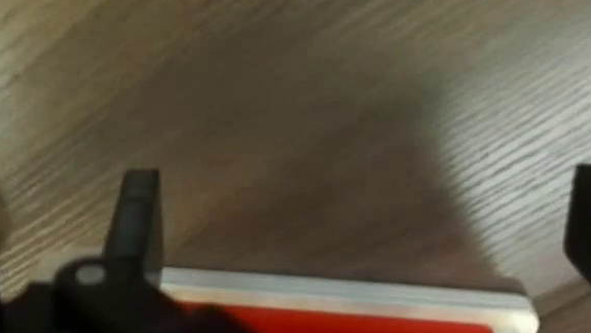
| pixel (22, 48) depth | 21.3 centimetres. |
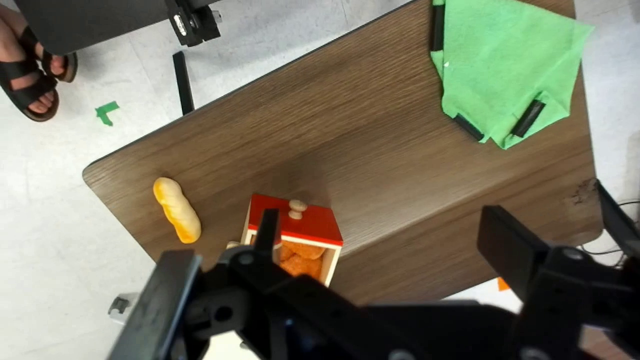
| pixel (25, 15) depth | 38.3 centimetres. |
